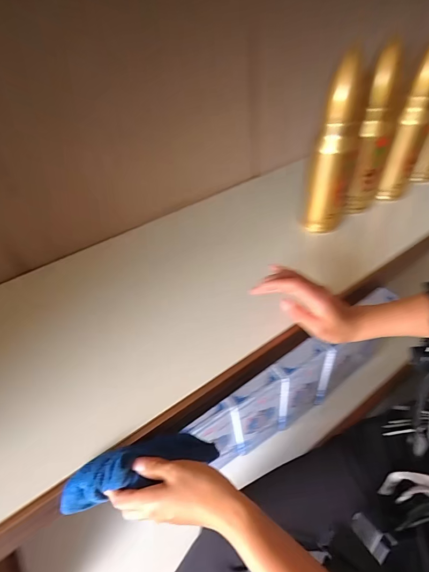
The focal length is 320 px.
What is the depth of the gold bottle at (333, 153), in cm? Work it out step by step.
Edge pixels: (354, 49), (318, 233)
Physical span ≈ 29.1 cm
Apparent span = √((354 - 318)² + (233 - 49)²) = 187 px
Depth = focal length · physical span / apparent span = 320 · 29.1 / 187 = 49.8 cm
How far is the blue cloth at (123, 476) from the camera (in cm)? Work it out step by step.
Edge pixels: (59, 503), (214, 445)
Physical span ≈ 18.9 cm
Apparent span = √((214 - 59)² + (503 - 445)²) = 165 px
Depth = focal length · physical span / apparent span = 320 · 18.9 / 165 = 36.7 cm
